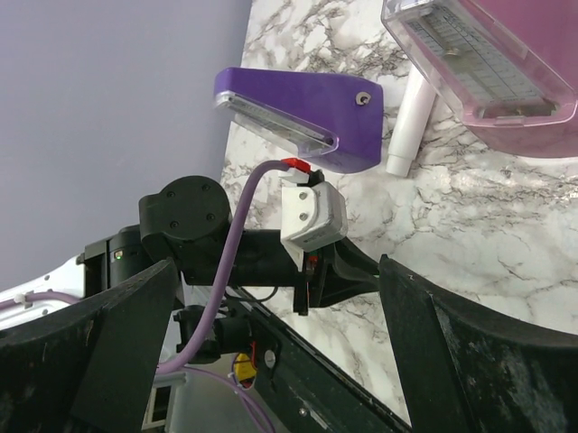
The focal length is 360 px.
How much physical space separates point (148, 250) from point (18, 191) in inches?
21.48

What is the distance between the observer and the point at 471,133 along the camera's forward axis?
13.63 inches

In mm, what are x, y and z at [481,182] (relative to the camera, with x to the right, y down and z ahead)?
(181, -34, 334)

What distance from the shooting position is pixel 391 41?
0.44 m

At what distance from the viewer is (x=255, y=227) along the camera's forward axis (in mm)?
671

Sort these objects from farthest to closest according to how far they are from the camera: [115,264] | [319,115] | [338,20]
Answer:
[338,20] > [319,115] > [115,264]

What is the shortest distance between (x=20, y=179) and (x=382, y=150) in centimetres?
64.5

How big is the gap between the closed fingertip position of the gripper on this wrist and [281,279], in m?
0.17

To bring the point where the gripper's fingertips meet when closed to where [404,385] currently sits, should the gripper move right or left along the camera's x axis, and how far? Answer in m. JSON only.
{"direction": "right", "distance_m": 0.043}

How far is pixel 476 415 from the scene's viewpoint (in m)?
0.07

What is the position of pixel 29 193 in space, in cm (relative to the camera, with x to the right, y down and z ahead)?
(-49.1, -4.7, 65.6)

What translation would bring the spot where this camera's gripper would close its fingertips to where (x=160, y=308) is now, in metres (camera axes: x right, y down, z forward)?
(-0.041, 0.013, -0.021)

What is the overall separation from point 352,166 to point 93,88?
542mm

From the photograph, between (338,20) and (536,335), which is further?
(338,20)

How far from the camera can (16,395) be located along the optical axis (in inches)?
2.46

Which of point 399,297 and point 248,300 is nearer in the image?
point 399,297

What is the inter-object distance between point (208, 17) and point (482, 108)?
0.69 metres

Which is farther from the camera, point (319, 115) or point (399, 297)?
point (319, 115)

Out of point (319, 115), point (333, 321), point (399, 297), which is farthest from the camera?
point (333, 321)

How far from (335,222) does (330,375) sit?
30.7 cm

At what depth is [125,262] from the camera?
310mm

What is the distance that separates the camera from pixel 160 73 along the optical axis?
735 mm

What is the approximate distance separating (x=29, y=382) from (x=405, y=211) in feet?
1.26

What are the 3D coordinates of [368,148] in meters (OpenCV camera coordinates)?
(0.092, -0.085, 0.428)

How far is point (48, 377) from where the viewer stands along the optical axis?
2.76 inches

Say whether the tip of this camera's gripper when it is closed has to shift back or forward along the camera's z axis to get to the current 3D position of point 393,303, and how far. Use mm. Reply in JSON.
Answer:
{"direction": "back", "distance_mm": 22}

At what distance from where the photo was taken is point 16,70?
0.61m
